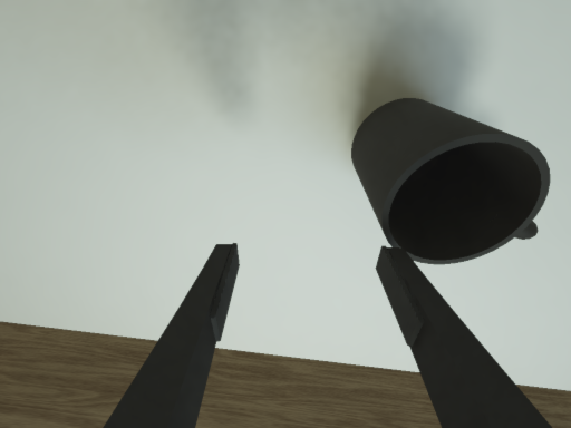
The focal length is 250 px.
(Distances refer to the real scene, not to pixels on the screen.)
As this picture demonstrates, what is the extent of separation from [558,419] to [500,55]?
768 mm

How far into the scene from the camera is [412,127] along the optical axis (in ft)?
0.382

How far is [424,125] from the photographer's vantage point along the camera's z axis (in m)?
0.112

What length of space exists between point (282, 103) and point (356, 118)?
51 mm

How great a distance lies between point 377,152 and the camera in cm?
12.8

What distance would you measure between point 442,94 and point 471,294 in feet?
0.680

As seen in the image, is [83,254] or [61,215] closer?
[61,215]

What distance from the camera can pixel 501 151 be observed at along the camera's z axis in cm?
11.4

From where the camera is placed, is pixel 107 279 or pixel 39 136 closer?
pixel 39 136

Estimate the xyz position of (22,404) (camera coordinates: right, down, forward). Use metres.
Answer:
(-0.456, 0.330, 0.431)

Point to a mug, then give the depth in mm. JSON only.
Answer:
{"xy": [451, 186], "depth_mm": 156}

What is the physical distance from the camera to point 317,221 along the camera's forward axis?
8.49 inches

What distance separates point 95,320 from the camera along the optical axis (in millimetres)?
320

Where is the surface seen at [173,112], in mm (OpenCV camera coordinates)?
(-78, -71, 172)

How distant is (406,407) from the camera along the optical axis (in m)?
0.496

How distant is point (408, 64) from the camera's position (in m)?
0.149

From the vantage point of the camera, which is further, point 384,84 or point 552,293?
point 552,293

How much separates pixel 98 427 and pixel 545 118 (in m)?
0.691
